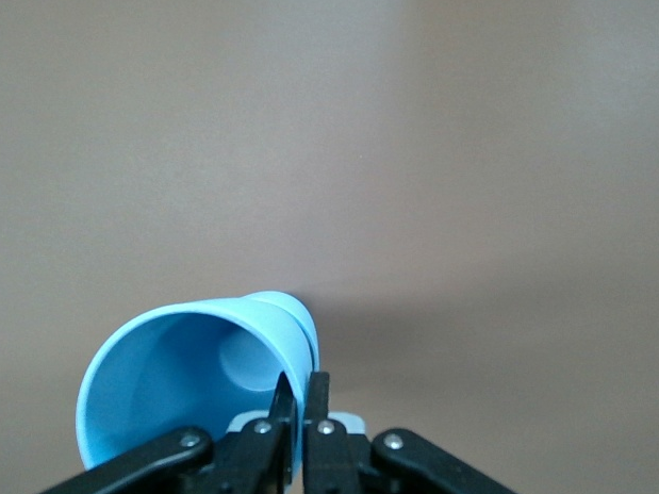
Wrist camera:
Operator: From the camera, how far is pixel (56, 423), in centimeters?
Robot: 35.4 centimeters.
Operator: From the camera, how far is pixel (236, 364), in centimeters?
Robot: 23.7 centimeters.
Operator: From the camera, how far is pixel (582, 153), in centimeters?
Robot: 33.6 centimeters.
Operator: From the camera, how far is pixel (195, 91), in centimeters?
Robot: 33.9 centimeters.
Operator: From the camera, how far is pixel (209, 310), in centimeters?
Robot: 14.4 centimeters.
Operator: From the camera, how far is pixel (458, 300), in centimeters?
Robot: 34.3 centimeters.
